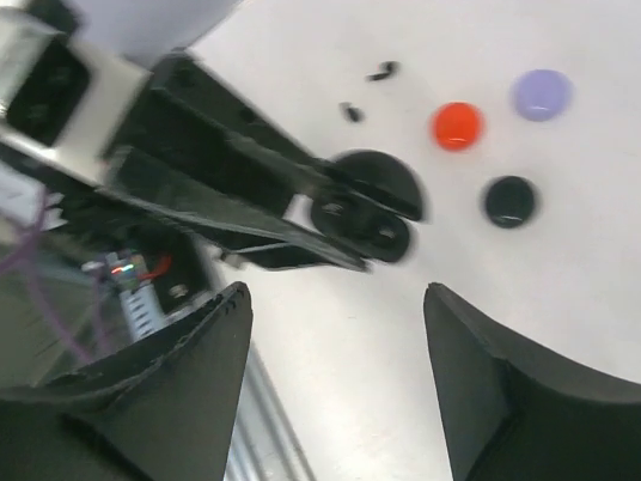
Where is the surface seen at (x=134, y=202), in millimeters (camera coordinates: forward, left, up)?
(210, 82, 17)

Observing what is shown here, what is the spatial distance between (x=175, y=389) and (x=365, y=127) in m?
0.452

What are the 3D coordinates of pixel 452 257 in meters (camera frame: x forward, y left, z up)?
(0.429, -0.124, -0.016)

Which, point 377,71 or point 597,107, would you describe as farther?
point 377,71

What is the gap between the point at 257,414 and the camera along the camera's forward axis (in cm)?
47.0

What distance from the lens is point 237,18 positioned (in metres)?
0.625

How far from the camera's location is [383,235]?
0.194 metres

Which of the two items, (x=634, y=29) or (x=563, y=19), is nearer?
(x=634, y=29)

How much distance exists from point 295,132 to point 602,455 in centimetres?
51.1

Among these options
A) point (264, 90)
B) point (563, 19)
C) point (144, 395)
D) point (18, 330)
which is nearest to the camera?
point (144, 395)

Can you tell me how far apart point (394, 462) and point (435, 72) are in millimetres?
386

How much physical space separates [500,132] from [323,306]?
0.244 metres

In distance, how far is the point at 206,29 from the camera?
0.690 meters

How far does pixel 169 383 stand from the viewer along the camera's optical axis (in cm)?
8.0

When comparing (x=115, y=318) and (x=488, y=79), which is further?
(x=115, y=318)

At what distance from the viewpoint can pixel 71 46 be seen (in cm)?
19.4

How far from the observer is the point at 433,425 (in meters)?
0.400

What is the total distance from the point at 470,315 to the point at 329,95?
1.513 feet

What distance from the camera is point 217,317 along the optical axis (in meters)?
0.111

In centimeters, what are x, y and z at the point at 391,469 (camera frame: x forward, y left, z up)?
(40.4, -6.2, -20.0)

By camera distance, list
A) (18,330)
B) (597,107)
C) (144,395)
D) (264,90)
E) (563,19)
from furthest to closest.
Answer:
(18,330), (264,90), (563,19), (597,107), (144,395)

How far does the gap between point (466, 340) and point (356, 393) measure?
1.165ft

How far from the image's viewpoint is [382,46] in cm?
52.2
